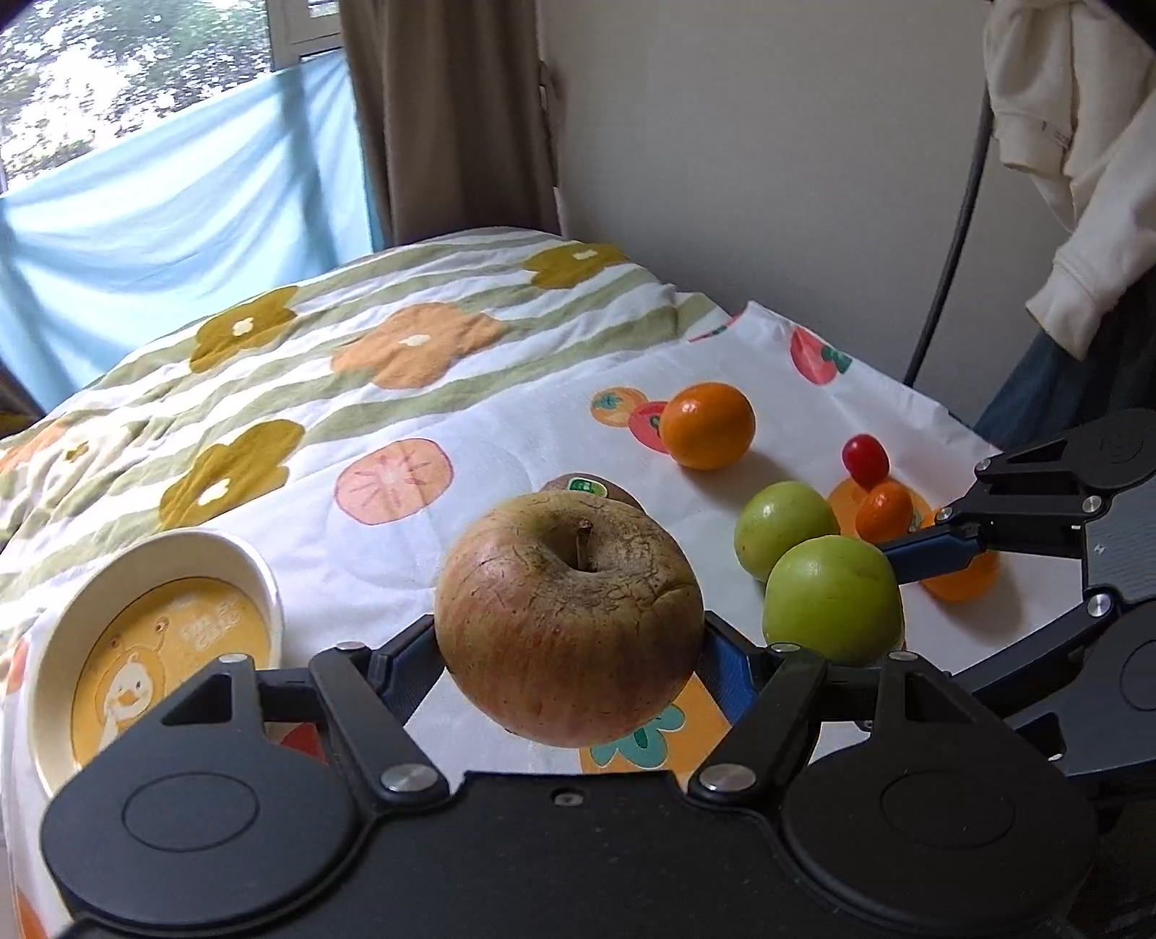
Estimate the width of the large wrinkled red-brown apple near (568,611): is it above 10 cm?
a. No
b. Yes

a. No

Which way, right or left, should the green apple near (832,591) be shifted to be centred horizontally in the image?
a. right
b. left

b. left

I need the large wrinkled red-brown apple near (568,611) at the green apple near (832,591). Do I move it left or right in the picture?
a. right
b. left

a. right

